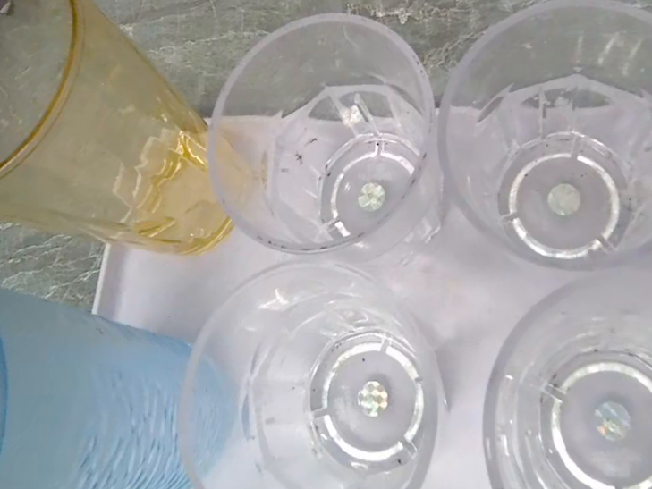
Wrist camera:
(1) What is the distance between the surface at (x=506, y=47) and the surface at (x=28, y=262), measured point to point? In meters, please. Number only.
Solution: 0.289
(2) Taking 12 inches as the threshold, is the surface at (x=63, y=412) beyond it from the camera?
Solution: No
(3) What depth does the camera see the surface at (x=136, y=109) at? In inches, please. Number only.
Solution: 8.4
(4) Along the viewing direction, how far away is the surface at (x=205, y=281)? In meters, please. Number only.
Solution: 0.313
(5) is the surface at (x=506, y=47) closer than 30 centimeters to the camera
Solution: Yes
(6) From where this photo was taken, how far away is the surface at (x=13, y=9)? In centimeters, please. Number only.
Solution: 21.6
